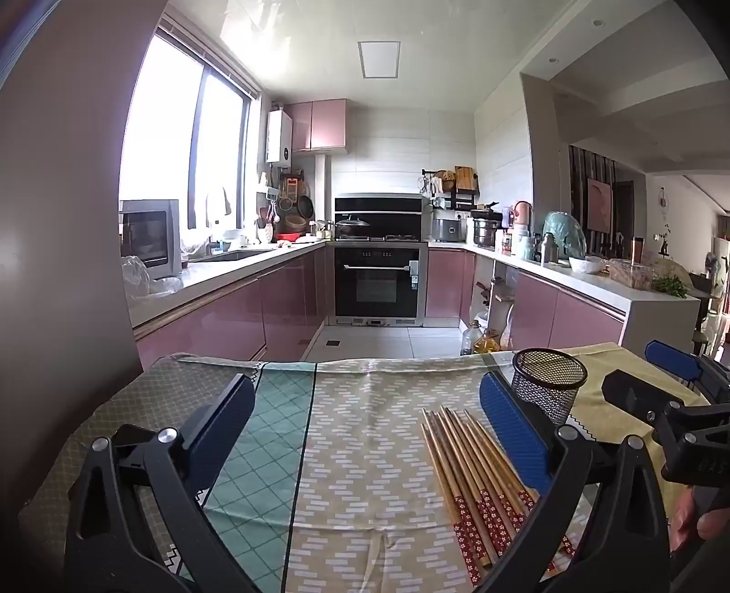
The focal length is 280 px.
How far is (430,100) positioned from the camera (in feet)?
7.524

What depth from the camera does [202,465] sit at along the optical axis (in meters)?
0.060

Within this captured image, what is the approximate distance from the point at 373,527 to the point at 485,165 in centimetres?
296.6

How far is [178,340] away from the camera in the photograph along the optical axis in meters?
0.589

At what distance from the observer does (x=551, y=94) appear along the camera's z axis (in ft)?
4.459

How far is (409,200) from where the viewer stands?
8.925 ft

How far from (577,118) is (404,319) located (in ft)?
9.643

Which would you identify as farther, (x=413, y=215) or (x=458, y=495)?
(x=413, y=215)

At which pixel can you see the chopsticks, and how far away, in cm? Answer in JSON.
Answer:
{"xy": [474, 461], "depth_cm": 23.7}

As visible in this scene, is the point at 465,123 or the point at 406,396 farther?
the point at 465,123

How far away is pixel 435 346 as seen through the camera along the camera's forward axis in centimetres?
219.6

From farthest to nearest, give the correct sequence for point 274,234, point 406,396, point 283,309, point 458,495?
point 274,234 → point 283,309 → point 406,396 → point 458,495

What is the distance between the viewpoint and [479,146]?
2508 millimetres

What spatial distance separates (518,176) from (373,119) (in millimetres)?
1692

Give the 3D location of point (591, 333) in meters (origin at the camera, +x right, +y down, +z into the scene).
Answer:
(0.767, 0.129, 0.725)

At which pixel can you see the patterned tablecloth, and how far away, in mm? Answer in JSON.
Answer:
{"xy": [356, 410], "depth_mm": 333}

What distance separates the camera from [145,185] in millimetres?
1031

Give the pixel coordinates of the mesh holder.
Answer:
(547,381)

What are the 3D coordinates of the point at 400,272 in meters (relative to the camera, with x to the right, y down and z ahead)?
(0.304, -0.207, 2.477)

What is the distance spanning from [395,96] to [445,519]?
3039 mm
